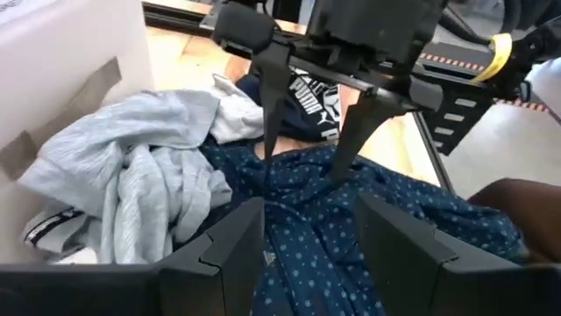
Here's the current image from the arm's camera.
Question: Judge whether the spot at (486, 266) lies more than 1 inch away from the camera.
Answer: yep

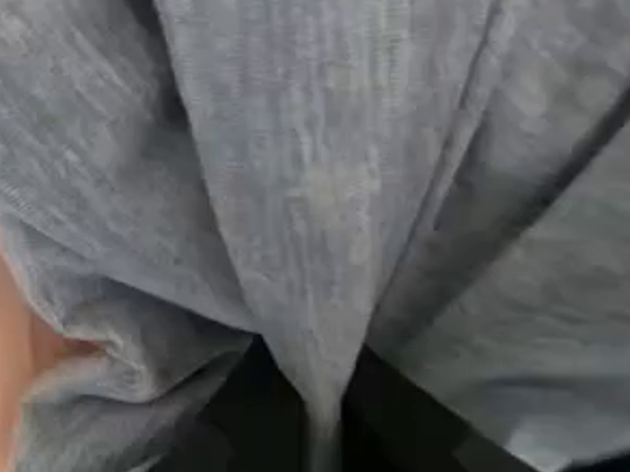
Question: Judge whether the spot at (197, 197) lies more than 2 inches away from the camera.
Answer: yep

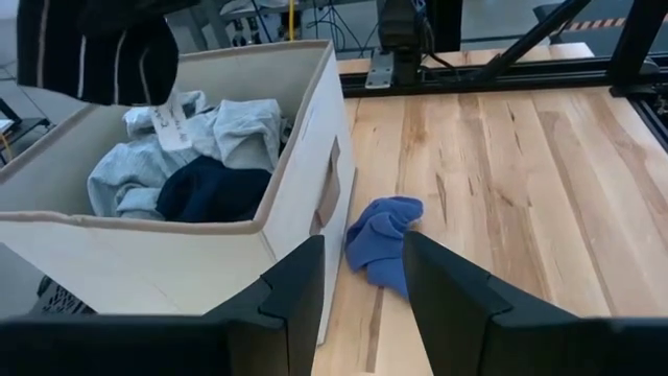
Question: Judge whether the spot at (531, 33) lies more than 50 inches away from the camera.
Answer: nope

